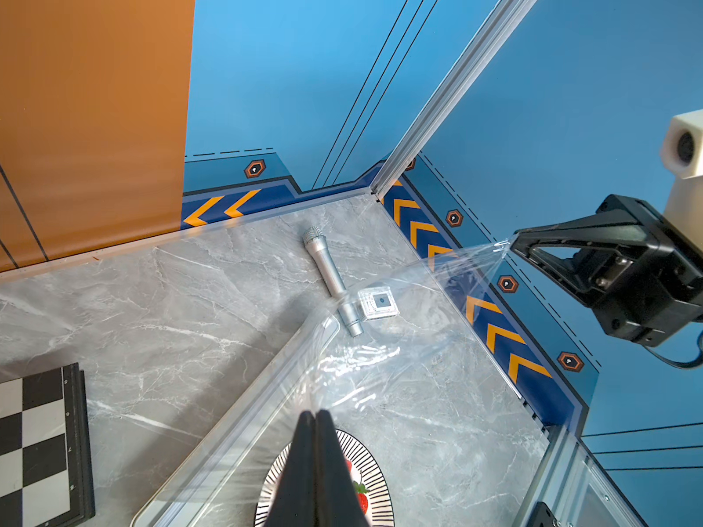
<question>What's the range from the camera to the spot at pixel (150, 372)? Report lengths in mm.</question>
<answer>about 393 mm</answer>
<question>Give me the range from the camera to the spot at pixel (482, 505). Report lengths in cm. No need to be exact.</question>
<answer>about 55 cm</answer>
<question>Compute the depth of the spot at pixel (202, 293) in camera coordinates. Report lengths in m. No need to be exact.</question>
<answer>about 0.49 m</answer>
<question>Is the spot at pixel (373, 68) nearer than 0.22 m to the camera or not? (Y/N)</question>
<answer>N</answer>
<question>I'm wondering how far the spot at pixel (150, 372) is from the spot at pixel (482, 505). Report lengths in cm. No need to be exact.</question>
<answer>about 59 cm</answer>
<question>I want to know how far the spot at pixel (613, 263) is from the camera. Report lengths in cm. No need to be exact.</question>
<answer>about 26 cm</answer>
